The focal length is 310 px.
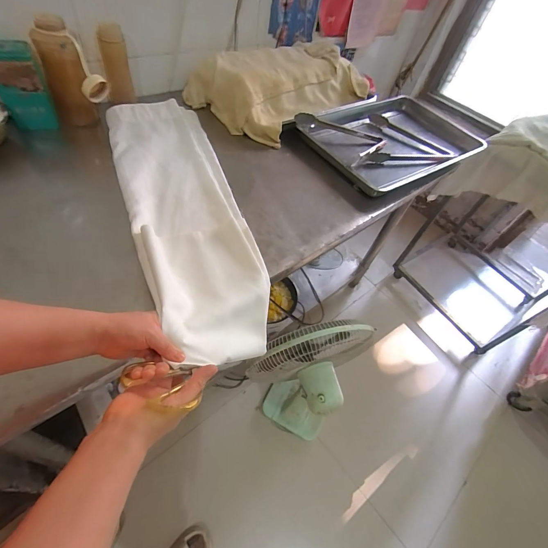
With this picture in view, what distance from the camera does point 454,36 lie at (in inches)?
68.89

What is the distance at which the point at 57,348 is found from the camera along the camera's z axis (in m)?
0.372

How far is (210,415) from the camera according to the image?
3.841ft

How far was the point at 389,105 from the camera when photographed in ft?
4.037

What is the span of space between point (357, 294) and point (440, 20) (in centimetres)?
160.7

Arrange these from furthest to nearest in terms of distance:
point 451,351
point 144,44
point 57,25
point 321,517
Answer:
point 451,351 > point 144,44 > point 321,517 > point 57,25

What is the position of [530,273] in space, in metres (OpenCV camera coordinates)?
(1.556, -0.001, 1.862)

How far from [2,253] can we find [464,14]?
2.337m

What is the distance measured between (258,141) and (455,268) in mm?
1474

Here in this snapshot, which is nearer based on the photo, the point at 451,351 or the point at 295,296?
the point at 295,296

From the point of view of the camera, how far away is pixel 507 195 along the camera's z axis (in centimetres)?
111.2

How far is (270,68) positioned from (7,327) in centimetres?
110.2

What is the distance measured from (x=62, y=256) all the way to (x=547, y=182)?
141.3cm

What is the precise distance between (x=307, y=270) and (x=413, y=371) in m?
0.652

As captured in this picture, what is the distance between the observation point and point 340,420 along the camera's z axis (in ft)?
4.014

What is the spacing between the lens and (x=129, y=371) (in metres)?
0.398

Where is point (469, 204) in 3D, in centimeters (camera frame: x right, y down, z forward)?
(118.9, -42.5, 186.4)

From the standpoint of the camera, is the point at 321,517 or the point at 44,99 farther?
the point at 321,517

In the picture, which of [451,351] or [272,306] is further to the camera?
[451,351]

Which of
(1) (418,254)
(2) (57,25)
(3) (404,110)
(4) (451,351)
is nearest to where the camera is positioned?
(2) (57,25)

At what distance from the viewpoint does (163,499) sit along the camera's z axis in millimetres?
979

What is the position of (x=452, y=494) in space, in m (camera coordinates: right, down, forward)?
(0.631, 0.779, 1.083)

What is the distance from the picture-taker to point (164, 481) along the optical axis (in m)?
1.007
